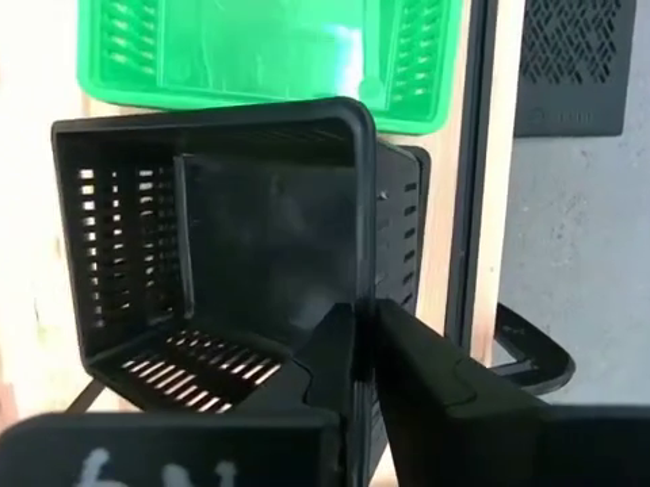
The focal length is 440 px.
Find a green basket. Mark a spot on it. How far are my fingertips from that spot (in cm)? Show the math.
Where the fingertips would meet: at (357, 320), depth ≈ 10.9 cm
Green basket: at (211, 49), depth ≈ 27.1 cm
Ahead = object depth - fingertip depth = 27.1 - 10.9 = 16.2 cm
Right of the fingertips ≈ -7.4 cm
Down from the fingertips ≈ -14.1 cm
Distance = √(ahead² + right² + down²) = √(16.2² + (-7.4)² + (-14.1)²) = 22.7 cm
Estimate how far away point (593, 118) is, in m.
0.579
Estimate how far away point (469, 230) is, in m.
0.314
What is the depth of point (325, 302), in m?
0.183
